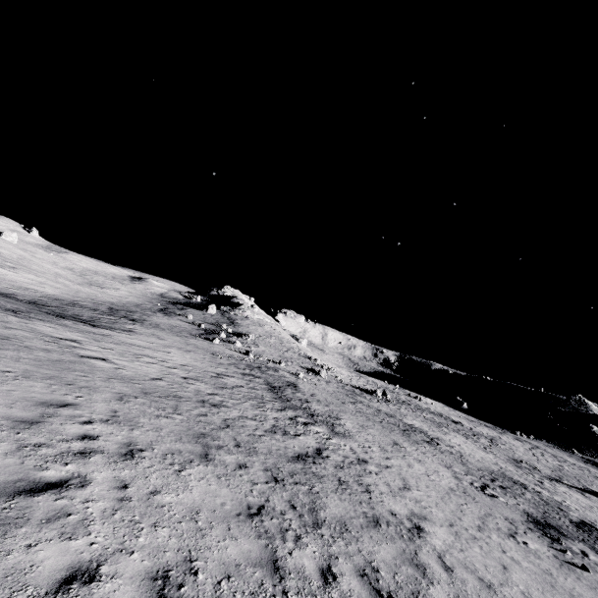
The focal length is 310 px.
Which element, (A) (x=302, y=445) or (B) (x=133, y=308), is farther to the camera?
(B) (x=133, y=308)

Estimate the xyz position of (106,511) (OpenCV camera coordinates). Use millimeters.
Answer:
(-3087, 3417, 5067)

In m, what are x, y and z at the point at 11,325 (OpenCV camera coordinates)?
(-13.64, 1.30, 14.94)

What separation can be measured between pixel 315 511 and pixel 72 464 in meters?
5.77

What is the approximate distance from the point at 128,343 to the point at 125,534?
870 inches

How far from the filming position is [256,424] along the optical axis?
14.5m

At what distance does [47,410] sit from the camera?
7.69 metres

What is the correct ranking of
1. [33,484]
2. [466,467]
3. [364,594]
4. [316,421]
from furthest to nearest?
1. [466,467]
2. [316,421]
3. [364,594]
4. [33,484]

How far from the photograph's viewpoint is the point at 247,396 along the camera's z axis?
20384 millimetres

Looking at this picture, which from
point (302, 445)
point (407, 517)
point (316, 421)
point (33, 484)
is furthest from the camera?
point (316, 421)

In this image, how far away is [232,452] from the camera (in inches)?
397

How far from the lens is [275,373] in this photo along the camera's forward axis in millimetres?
40401

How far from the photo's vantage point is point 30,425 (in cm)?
671

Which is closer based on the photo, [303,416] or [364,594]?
[364,594]

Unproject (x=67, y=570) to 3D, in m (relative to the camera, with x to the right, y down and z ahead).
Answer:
(-2.76, 3.23, 3.76)

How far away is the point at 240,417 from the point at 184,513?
886 cm

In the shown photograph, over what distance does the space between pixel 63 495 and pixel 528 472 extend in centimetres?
4144

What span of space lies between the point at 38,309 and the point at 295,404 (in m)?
22.7

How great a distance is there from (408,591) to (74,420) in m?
8.35

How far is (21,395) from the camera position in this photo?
795 centimetres

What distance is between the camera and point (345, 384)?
59444 mm

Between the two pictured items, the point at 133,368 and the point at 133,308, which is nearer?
the point at 133,368

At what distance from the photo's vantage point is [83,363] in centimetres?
1335
